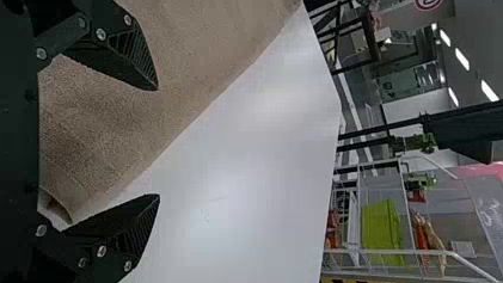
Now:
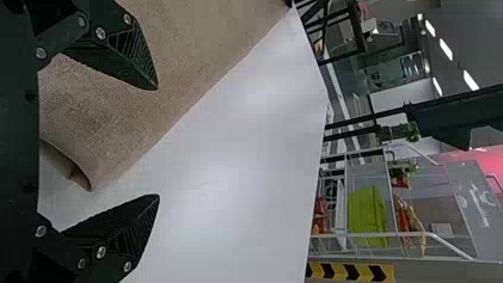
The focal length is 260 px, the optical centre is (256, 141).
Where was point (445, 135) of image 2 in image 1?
[463, 147]
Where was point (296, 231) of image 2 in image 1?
[308, 250]
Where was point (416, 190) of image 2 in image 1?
[434, 205]
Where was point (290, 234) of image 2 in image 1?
[302, 254]
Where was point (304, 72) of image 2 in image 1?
[316, 81]
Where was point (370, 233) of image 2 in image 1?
[385, 250]
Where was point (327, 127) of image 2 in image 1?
[340, 137]
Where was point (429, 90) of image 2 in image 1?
[445, 100]
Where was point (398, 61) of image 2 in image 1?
[411, 71]
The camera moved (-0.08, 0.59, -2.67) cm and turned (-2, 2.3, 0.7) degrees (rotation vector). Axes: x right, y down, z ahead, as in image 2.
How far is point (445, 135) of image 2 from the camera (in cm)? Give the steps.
In image 1: (463, 147)
Lens distortion: small
With the camera's turn undone = (463, 147) rotated by (2, -2.3, -0.7) degrees = (446, 135)
Parallax in x = 446 - 445 = 1 px, too small to triangulate
Depth ~ 196.4 cm
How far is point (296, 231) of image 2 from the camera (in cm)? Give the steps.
In image 1: (308, 250)
Lens distortion: small
With the camera's turn undone = (308, 250) rotated by (2, -2.3, -0.7) degrees = (298, 238)
Parallax in y = 238 - 231 = 7 px, too small to triangulate
Depth ~ 55.7 cm
